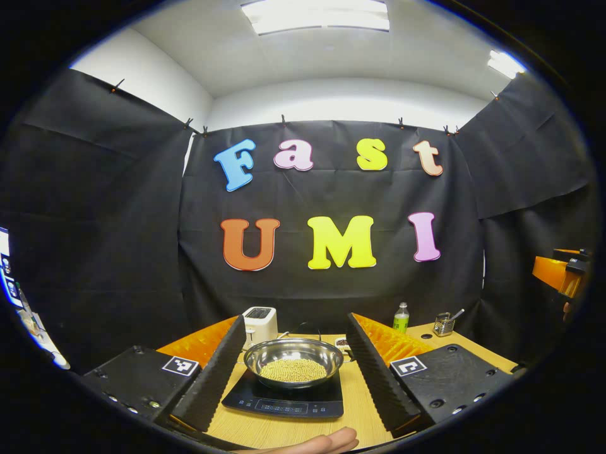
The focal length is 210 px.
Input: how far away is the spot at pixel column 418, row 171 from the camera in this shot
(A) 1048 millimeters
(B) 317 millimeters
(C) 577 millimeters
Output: A
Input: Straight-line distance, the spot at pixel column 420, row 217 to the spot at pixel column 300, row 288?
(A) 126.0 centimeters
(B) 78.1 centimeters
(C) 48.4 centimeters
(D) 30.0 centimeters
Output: B
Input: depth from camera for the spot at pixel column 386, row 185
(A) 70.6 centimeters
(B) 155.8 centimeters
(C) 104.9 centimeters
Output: C
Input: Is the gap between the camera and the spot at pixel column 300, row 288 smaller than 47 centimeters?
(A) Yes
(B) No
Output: B
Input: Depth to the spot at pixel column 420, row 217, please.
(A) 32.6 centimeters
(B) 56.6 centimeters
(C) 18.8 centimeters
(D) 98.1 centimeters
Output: D
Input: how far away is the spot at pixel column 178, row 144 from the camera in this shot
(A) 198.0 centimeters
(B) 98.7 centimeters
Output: B
